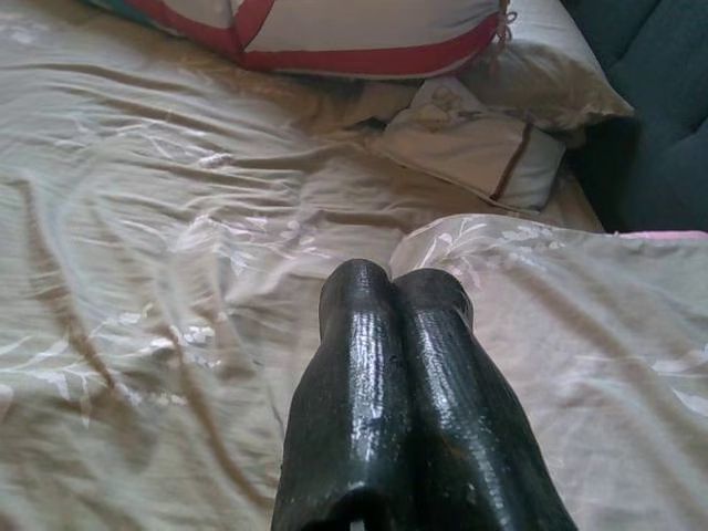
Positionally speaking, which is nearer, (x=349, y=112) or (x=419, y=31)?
(x=419, y=31)

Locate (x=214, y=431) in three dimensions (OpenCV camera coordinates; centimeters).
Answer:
(-11.7, 13.6, 35.7)

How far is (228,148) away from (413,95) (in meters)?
0.297

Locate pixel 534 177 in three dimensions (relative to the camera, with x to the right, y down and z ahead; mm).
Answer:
(283, -141, 710)

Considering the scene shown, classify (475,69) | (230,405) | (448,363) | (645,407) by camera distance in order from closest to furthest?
(448,363) < (645,407) < (230,405) < (475,69)

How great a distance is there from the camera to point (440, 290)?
83mm

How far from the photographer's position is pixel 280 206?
1.910 ft

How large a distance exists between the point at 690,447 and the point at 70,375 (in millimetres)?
474

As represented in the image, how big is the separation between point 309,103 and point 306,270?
0.370 m

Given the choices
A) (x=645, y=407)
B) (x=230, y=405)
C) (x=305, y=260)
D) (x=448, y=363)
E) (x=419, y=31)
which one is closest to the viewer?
(x=448, y=363)

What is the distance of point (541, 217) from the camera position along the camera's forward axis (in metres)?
0.691

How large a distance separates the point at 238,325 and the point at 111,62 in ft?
1.793

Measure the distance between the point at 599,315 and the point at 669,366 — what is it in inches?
2.60

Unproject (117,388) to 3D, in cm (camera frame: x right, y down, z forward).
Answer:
(-19.5, 10.0, 35.5)

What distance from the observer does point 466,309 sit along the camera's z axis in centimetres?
8.4

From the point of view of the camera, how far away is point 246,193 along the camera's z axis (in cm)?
58.2

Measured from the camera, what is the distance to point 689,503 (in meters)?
0.283

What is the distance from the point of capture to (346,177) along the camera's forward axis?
0.655 metres

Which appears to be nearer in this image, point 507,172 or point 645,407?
point 645,407

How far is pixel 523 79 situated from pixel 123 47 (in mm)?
665

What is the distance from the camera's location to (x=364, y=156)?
2.286 feet

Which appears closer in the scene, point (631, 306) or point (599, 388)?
point (599, 388)

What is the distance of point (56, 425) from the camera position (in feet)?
1.090
